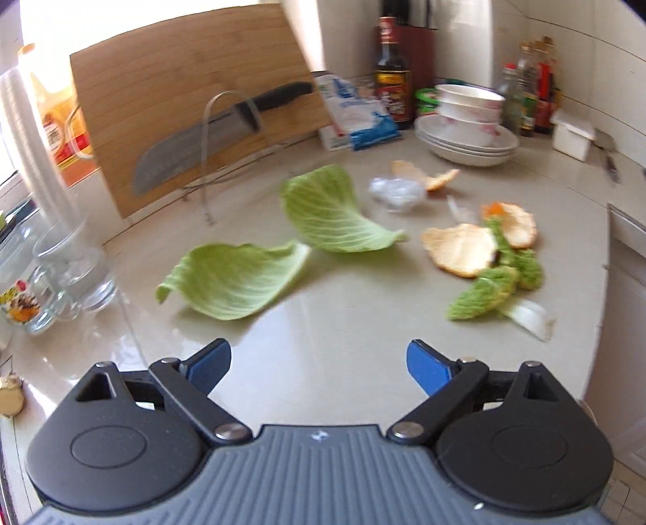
Input: What is the true 3D distance from the point at [271, 347] to the white stem @ [529, 317], in cm?
Output: 21.3 centimeters
Input: Between the white stem @ [529, 317] and the point at [220, 191], which is nearer the lens?
Output: the white stem @ [529, 317]
Input: Tell me how far into the scene the point at [263, 80] sits, measured from the camera. (in cm)
Output: 37.2 centimeters
